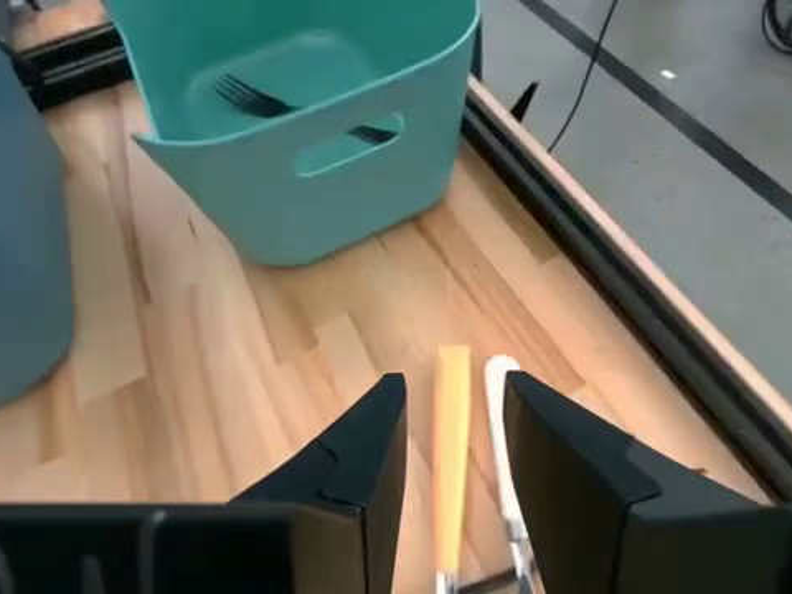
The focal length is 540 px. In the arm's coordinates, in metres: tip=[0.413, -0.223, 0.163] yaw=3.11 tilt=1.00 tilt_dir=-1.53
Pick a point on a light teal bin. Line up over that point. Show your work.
Light teal bin: at (299, 114)
Spot straight below the gripper: (471, 555)
Offset right in the image ~ -0.064 m
Offset up in the image ~ 0.153 m
Image right, in the arm's axes = (cos(yaw), sin(yaw)) = (cos(3.11), sin(3.11)) = (-1.000, 0.032)
Image up, in the arm's axes = (-sin(yaw), cos(yaw)) = (-0.032, -1.000)
Move = offset right * image right + offset up * image up = -0.064 * (-1.000, 0.032) + 0.153 * (-0.032, -1.000) = (0.059, -0.155) m
New position = tip + move = (0.413, -0.223) + (0.059, -0.155) = (0.472, -0.378) m
Distance to move = sqrt(0.059**2 + (-0.155)**2) = 0.166 m
Lined up before moving (within 0.02 m)? 0.166 >= 0.02, so no
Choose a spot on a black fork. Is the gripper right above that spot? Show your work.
Black fork: at (243, 94)
Spot straight below the gripper: (471, 555)
Offset right in the image ~ -0.162 m
Offset up in the image ~ 0.339 m
Image right, in the arm's axes = (cos(yaw), sin(yaw)) = (cos(3.11), sin(3.11)) = (-1.000, 0.032)
Image up, in the arm's axes = (-sin(yaw), cos(yaw)) = (-0.032, -1.000)
Move = offset right * image right + offset up * image up = -0.162 * (-1.000, 0.032) + 0.339 * (-0.032, -1.000) = (0.151, -0.344) m
New position = tip + move = (0.413, -0.223) + (0.151, -0.344) = (0.564, -0.567) m
Distance to move = sqrt(0.151**2 + (-0.344)**2) = 0.376 m
Lined up (within 0.02 m)? 0.376 >= 0.02, so no
